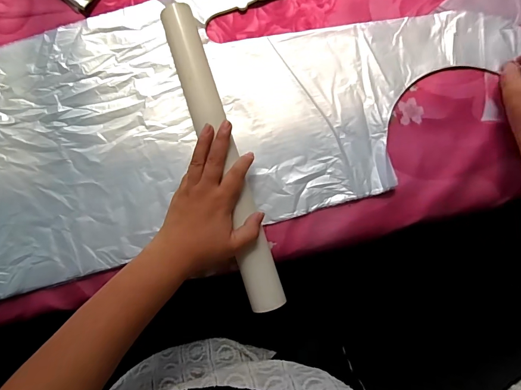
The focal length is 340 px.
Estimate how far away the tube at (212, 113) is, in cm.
39.0
